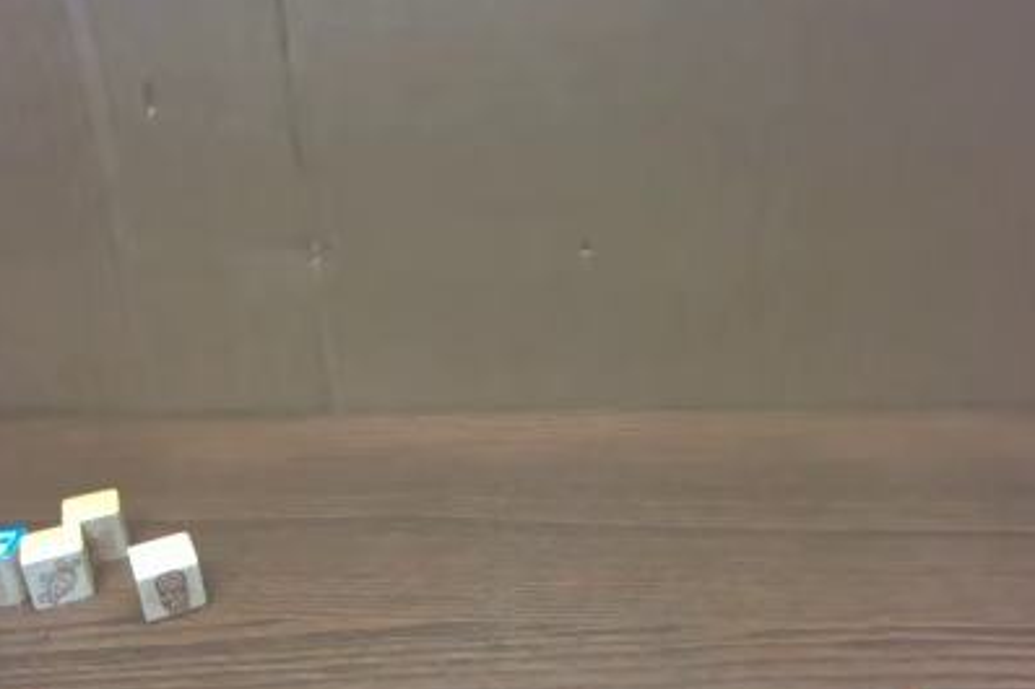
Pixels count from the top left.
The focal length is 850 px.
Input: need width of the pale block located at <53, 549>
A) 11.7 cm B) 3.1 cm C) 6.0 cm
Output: B)
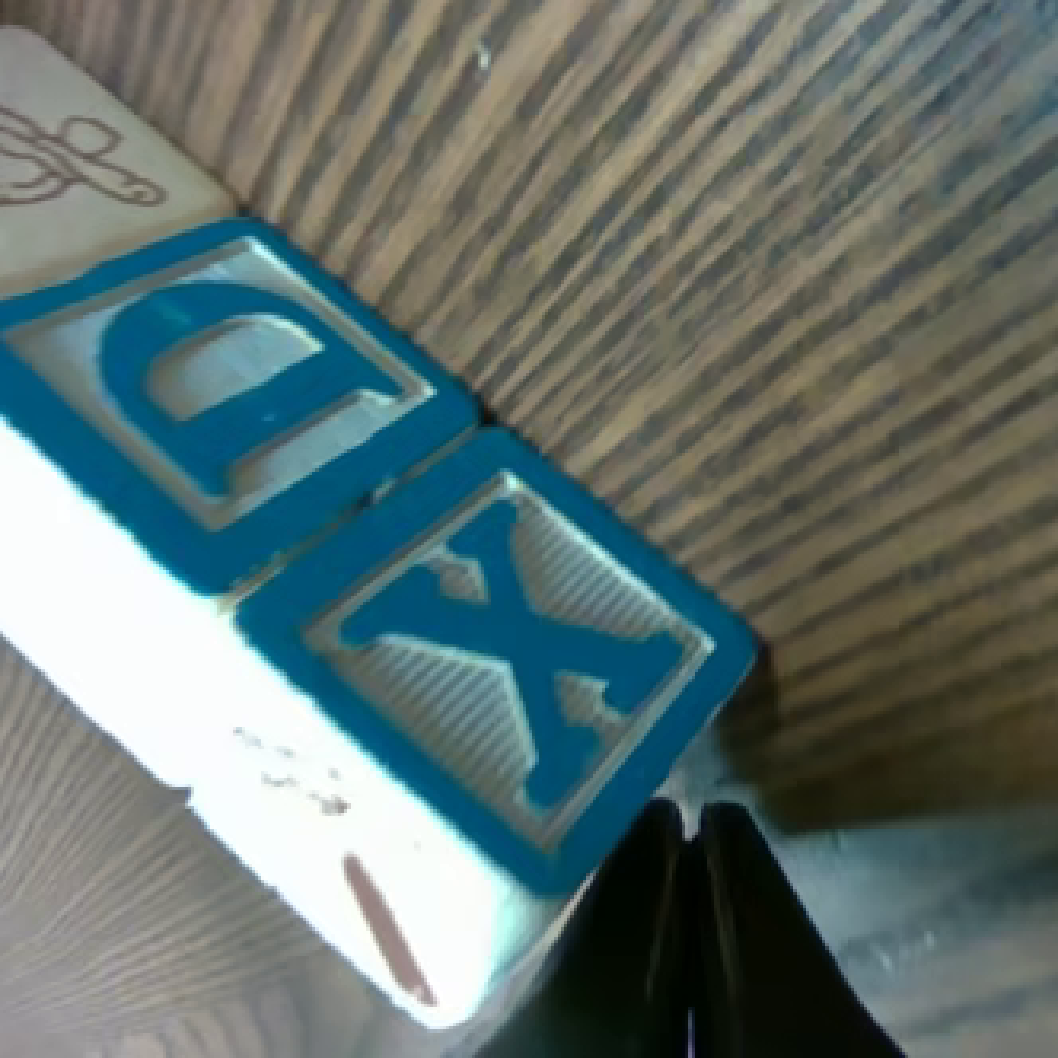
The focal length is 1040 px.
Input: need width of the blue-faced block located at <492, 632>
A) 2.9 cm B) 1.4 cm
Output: A)
